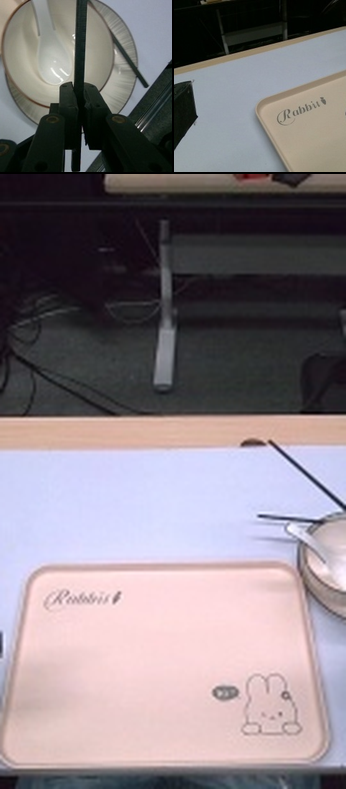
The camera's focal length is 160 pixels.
[request] Tell me if the spoon at (49, 53) is nearer to the camera than 9.1 cm. Reply YES or NO.
[reply] NO.
[request] Tell me if the spot at (120, 34) is nearer to the camera than 10 cm. Reply YES or NO.
[reply] NO.
[request] Tell me if the spot at (57, 17) is nearer to the camera than 30 cm. Reply YES or NO.
[reply] YES.
[request] Tell me if the spot at (160, 114) is nearer to the camera than 70 cm. Reply YES or NO.
[reply] NO.
[request] Tell me if the spot at (145, 29) is nearer to the camera than 12 cm. Reply YES or NO.
[reply] NO.
[request] Tell me if the spot at (22, 99) is nearer to the camera than 9 cm. Reply YES or NO.
[reply] NO.
[request] I need to know which is nearer the camera, the spot at (68, 106) or the spot at (107, 8).
[reply] The spot at (68, 106).
[request] What's the length of the vector from the spoon at (49, 53) to the spot at (107, 8) in centimeters?
[reply] Approximately 9.9 cm.
